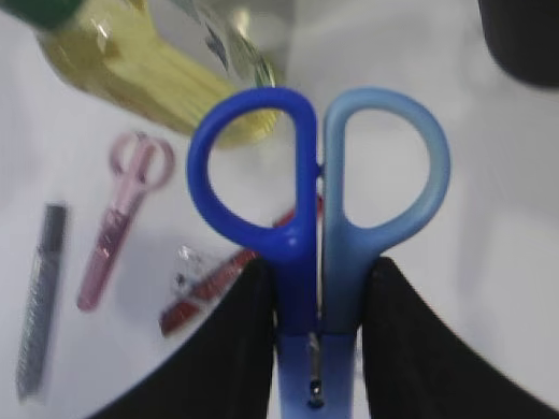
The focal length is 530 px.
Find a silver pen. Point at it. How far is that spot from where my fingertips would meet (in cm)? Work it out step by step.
Where the fingertips would meet: at (316, 273), depth: about 12.1 cm
Silver pen: at (47, 255), depth: about 38.8 cm
Forward = object depth - fingertip depth = 38.8 - 12.1 = 26.7 cm
Right of the fingertips: about -19.8 cm
Down from the fingertips: about 4.2 cm
Straight-line distance = sqrt(forward^2 + right^2 + down^2) = sqrt(26.7^2 + (-19.8)^2 + 4.2^2) = 33.5 cm
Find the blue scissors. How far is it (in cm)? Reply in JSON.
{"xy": [317, 322], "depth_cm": 11.6}
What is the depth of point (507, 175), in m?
0.282
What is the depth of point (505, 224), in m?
0.278
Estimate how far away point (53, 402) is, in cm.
36.8
